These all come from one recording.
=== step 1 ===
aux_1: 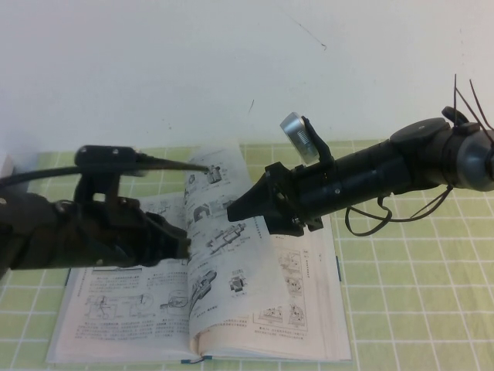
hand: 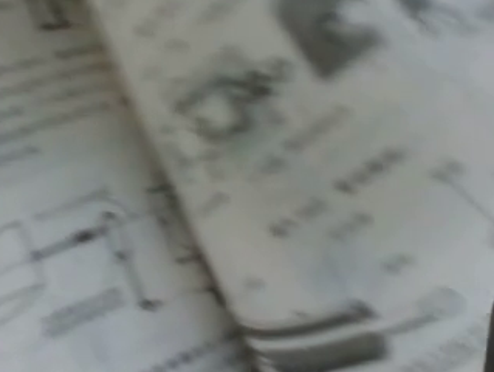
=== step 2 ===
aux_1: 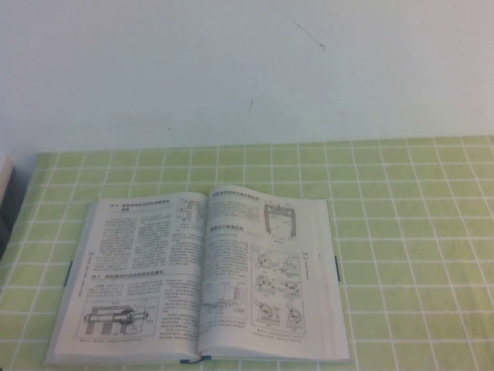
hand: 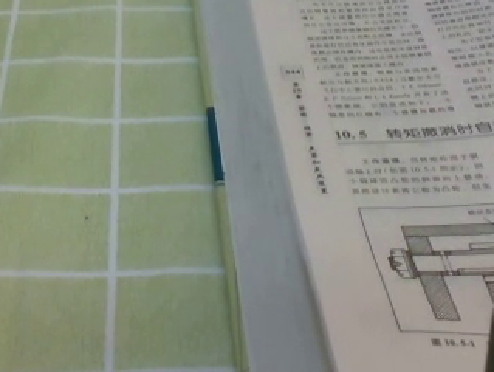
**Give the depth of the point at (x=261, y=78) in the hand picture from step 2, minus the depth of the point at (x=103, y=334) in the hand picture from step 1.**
15.9 cm

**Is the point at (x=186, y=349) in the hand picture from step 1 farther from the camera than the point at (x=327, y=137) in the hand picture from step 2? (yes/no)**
no

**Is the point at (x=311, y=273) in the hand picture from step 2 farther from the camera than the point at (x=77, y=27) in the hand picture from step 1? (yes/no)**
yes

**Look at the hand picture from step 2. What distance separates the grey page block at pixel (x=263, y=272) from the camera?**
32.4 cm

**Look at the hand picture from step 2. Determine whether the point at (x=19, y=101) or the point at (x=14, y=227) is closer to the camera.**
the point at (x=14, y=227)

